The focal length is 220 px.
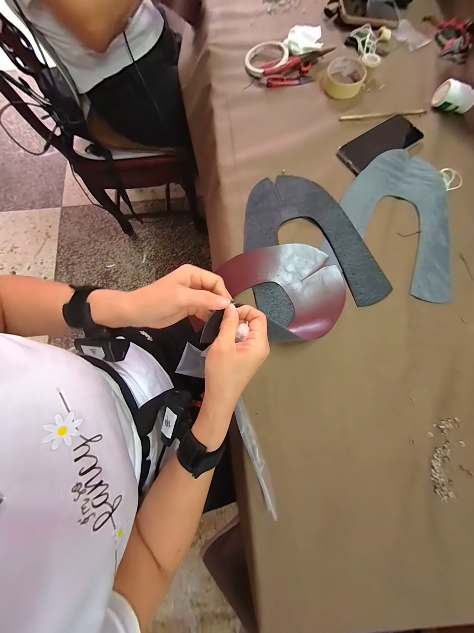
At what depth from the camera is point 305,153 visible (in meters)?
0.417

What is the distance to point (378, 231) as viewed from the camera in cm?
38.9

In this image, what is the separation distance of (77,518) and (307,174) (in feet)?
1.817

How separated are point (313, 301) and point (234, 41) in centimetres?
63.2

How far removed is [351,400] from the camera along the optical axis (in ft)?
1.183

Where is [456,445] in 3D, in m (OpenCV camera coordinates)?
(0.315, 0.184, 0.319)

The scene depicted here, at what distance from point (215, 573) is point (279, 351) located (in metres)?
0.398

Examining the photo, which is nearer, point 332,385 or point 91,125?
point 332,385

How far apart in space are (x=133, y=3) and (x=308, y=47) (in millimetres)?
383

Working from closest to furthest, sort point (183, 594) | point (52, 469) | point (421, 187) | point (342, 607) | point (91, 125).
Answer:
point (52, 469) < point (342, 607) < point (421, 187) < point (91, 125) < point (183, 594)

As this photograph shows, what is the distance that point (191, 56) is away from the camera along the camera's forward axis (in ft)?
1.765

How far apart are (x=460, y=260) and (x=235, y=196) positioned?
412 mm

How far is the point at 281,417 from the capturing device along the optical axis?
384 millimetres

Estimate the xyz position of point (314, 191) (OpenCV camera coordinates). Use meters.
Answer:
(0.144, -0.232, 0.396)

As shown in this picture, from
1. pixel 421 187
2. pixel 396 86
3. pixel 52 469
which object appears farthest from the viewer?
pixel 396 86

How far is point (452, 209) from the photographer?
16.00 inches

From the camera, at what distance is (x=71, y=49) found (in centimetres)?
49.8

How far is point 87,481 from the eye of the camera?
16.7 centimetres

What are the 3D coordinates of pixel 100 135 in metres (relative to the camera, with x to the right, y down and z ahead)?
(-0.442, -0.589, 0.679)

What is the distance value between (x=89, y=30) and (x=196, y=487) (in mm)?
835

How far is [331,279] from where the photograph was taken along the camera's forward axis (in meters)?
0.364

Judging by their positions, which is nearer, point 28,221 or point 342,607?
point 342,607

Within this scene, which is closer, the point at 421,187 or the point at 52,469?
the point at 52,469
